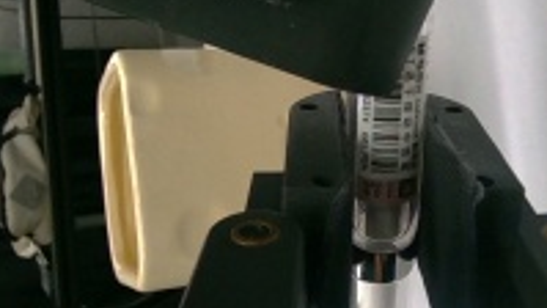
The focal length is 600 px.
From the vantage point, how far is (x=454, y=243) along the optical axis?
83 millimetres

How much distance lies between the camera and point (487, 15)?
194mm

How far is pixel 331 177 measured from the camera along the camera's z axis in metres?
0.085

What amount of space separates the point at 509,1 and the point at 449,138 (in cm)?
11.4

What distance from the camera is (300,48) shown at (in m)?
0.072

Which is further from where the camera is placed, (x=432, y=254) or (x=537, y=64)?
(x=537, y=64)

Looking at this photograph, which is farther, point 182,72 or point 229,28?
point 182,72

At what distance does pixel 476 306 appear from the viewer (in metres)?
0.083

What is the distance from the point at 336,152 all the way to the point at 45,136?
1.104 metres

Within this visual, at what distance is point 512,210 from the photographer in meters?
0.078

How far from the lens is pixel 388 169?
9.3cm

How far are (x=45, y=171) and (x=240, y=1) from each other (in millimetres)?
1115

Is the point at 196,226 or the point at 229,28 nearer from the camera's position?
the point at 229,28

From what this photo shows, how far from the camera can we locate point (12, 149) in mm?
1111

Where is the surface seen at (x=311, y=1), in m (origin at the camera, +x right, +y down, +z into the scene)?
(0.004, -0.016, 0.064)

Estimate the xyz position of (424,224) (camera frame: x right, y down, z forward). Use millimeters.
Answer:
(25, 11, 96)
